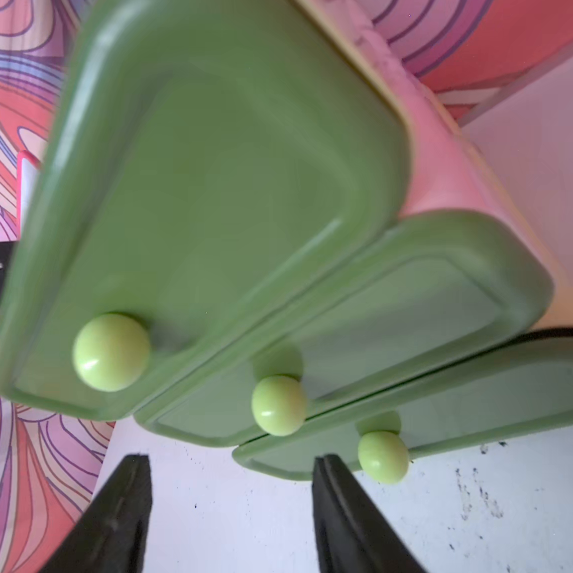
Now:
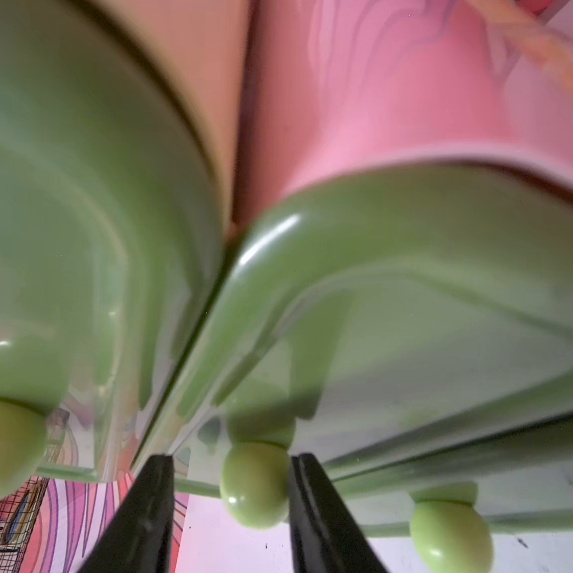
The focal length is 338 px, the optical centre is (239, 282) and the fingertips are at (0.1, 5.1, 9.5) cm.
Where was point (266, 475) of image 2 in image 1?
[290, 397]
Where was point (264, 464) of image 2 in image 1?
[287, 389]
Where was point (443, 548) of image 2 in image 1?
[381, 459]
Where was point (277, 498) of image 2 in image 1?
[297, 413]
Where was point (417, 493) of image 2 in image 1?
[362, 424]
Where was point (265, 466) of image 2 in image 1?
[289, 391]
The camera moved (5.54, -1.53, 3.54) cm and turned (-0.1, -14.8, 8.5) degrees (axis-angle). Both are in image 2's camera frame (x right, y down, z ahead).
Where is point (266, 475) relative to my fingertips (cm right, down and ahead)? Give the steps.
Match in image 1: (290, 397)
Lens distortion: small
With the camera's turn undone = (290, 397) rotated by (0.1, 14.8, -8.5) degrees = (403, 390)
Shift in x = 403 − 266 = 137 px
Pixels from centre = 403 − 239 = 164 px
Depth = (focal length × move right − pixels from centre × move ahead) / shift = (338 × 5.54 − 164 × 3.54) / 137 = (1872.52 − 580.56) / 137 = 1291.96 / 137 = 9.4 cm
Right of the camera ≈ 0.8 cm
Down from the camera ≈ 5.0 cm
Offset = (right, down, depth) − fingertips = (0.8, 5.0, 9.4) − (0.1, 5.1, 9.5) = (0.7, -0.1, -0.1) cm
If I closed now, would that point be between the fingertips? yes
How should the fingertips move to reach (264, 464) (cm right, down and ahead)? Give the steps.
Match in image 1: (287, 389)
Lens distortion: small
With the camera's turn undone = (287, 389) rotated by (0.1, 14.8, -8.5) degrees = (398, 381)
Shift in x = 398 − 264 = 134 px
Pixels from centre = 398 − 239 = 159 px
Depth = (focal length × move right − pixels from centre × move ahead) / shift = (338 × 5.54 − 159 × 3.54) / 134 = (1872.52 − 562.86) / 134 = 1309.66 / 134 = 9.8 cm
Right of the camera ≈ 0.7 cm
Down from the camera ≈ 4.9 cm
Offset = (right, down, depth) − fingertips = (0.7, 4.9, 9.8) − (0.1, 5.1, 9.5) = (0.6, -0.2, 0.3) cm
If I closed now, would that point be between the fingertips? yes
